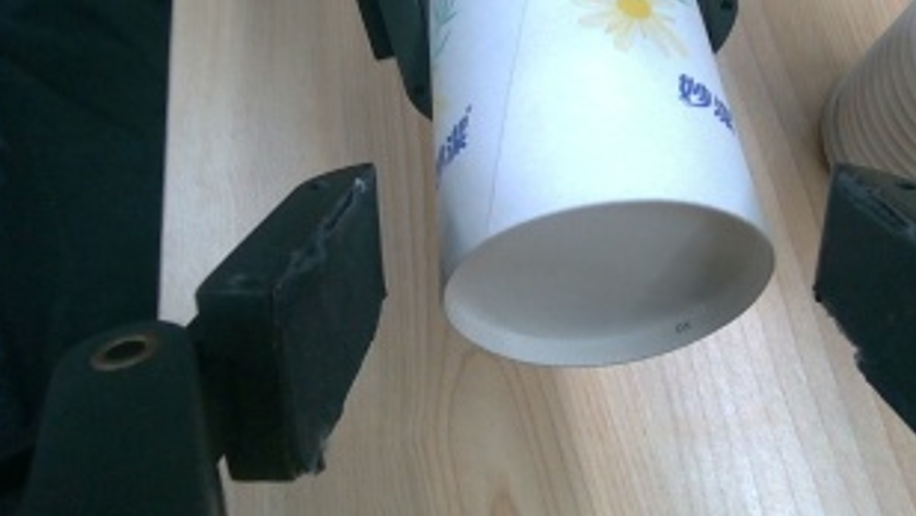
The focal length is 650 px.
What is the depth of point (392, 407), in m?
0.197
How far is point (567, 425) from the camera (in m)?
0.197
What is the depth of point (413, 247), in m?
0.216
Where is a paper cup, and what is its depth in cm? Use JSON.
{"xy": [609, 247], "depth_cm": 9.6}
